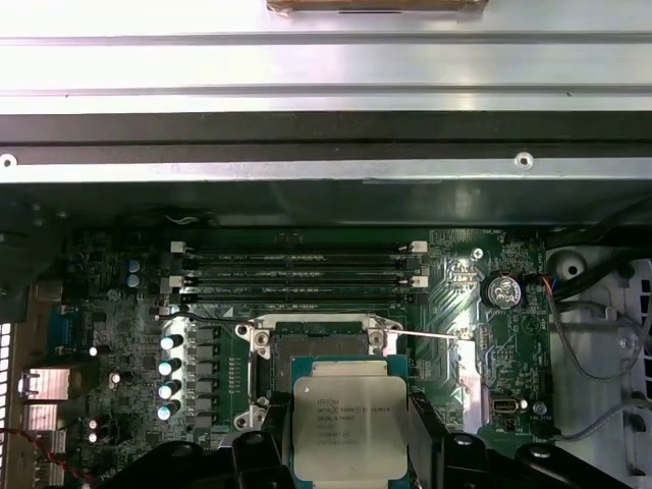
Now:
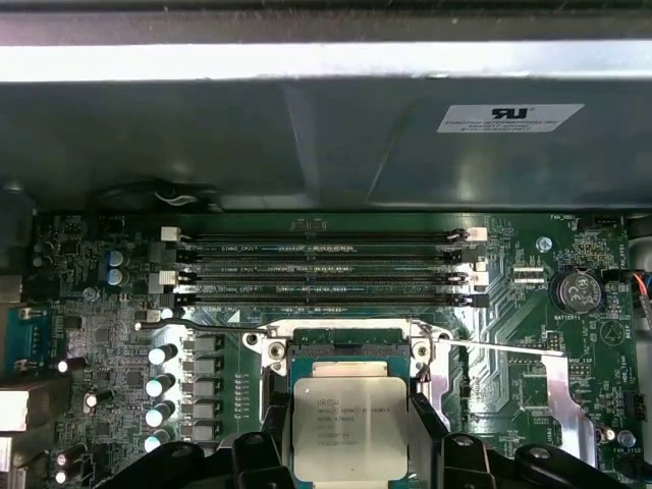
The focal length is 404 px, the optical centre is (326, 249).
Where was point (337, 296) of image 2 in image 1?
[310, 296]
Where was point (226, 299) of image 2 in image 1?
[222, 298]
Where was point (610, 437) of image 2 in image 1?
[523, 406]
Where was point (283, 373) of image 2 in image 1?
[267, 357]
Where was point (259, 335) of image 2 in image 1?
[248, 327]
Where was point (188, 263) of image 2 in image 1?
[192, 269]
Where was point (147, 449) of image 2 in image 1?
[160, 418]
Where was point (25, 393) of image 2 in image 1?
[67, 371]
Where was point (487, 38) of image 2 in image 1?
[354, 157]
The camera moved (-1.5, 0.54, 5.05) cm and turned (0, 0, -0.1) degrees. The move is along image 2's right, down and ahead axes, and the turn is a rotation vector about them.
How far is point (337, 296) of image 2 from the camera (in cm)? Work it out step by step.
Match in image 1: (310, 296)
Lens distortion: small
Without the rotation = (310, 296) rotated by (0, 0, 0.1) degrees = (310, 296)
Disparity in x = 310 - 337 = -27 px
Pixels from centre = 310 - 326 = -16 px
Depth = (focal length * move right - pixels from centre * move ahead) / disparity = (404 * (-1.5) - (-16) * 5.05) / (-27) = (-606 - (-80.8)) / (-27) = -525.2 / (-27) = 19.5 cm
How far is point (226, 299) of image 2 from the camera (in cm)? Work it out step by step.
Match in image 1: (222, 298)
Lens distortion: small
Without the rotation = (222, 298) rotated by (0, 0, 0.1) degrees = (222, 298)
Disparity in x = 222 - 226 = -4 px, too small to triangulate
Depth by eye: about 20.0 cm
